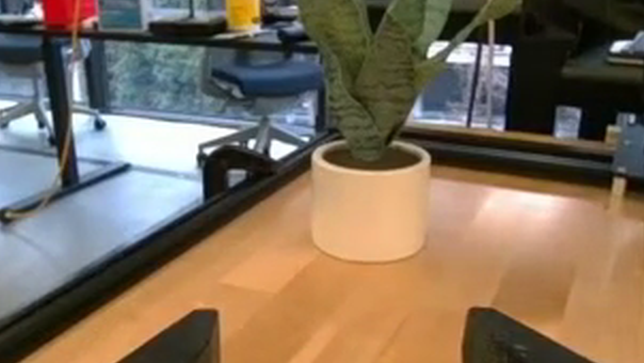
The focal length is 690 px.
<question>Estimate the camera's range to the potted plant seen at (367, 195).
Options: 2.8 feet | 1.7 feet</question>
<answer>1.7 feet</answer>
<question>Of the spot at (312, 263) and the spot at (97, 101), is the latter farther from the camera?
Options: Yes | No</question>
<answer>Yes</answer>
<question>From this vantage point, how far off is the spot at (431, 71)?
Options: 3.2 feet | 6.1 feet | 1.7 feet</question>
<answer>1.7 feet</answer>
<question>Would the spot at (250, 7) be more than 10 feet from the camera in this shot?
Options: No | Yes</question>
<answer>No</answer>
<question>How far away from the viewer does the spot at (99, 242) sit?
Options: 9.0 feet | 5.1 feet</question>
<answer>9.0 feet</answer>
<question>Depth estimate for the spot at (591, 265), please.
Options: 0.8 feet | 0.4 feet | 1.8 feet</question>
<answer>1.8 feet</answer>
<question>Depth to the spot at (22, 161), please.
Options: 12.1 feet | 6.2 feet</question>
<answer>12.1 feet</answer>
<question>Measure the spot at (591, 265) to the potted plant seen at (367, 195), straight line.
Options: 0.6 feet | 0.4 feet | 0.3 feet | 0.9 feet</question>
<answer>0.6 feet</answer>
